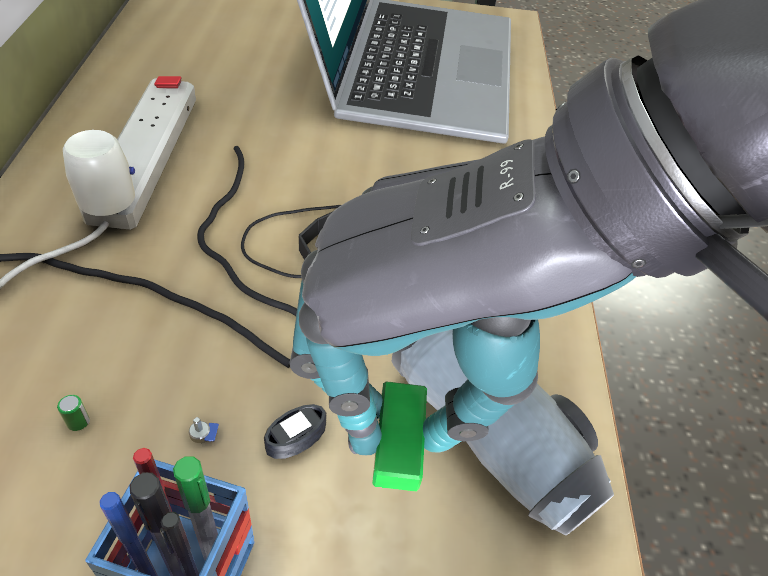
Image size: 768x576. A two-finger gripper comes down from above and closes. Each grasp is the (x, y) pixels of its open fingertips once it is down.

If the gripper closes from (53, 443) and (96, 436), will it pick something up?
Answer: No

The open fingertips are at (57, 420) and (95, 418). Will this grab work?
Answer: Yes

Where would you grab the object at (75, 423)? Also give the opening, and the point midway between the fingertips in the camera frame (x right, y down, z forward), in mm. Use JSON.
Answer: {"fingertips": [[51, 431], [100, 406]], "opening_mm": 39, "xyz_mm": [-249, 106, 536]}

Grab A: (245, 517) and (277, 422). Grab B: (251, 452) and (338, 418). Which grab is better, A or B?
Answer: B

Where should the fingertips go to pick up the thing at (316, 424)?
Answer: [[280, 411], [311, 460]]

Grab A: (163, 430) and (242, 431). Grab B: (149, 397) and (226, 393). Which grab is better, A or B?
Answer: A

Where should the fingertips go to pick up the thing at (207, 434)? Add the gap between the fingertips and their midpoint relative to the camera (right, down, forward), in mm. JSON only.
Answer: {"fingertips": [[199, 452], [207, 411]], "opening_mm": 38, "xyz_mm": [-147, 117, 539]}

